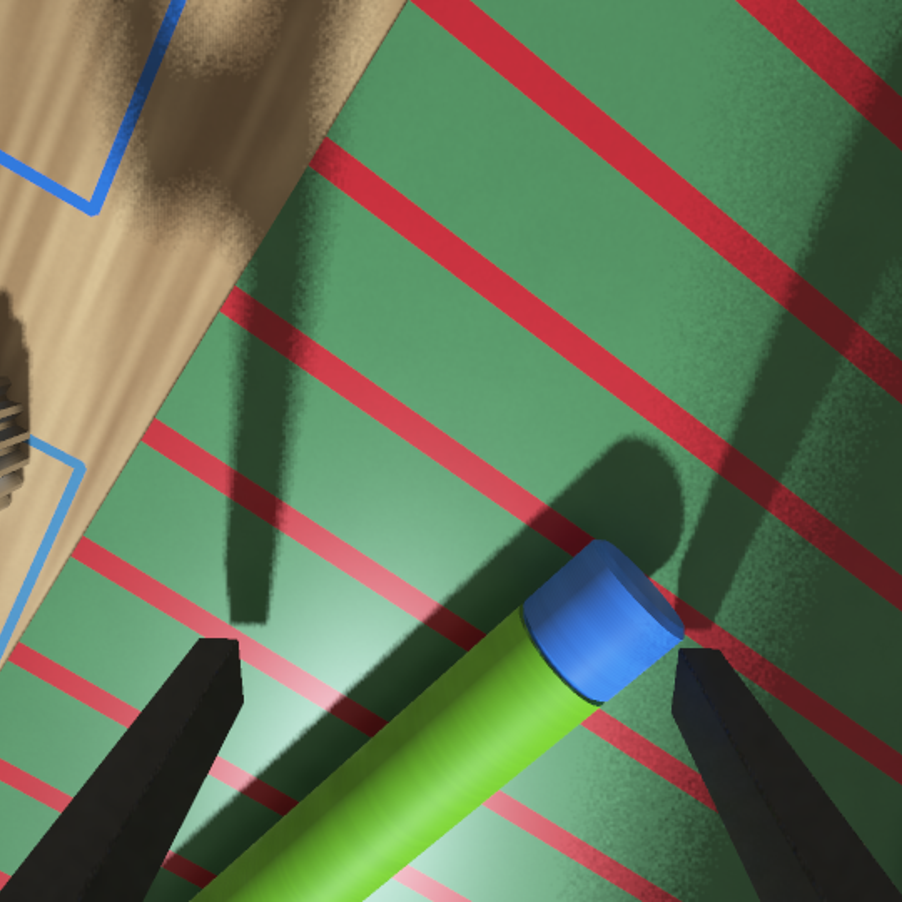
With respect to the gripper tips, the lateral displacement of the marker seen at column 463, row 735 is 1 mm right.
Along the gripper's pointing direction, the spot at column 440, row 633 lies ahead of the fingertips by 8 mm.
The forward distance from the fingertips along the gripper's axis to the spot at column 486, row 598 is 8 mm.
For a straight-on approach to the spot at column 486, row 598, shift the end effector 4 mm right and 8 mm up.
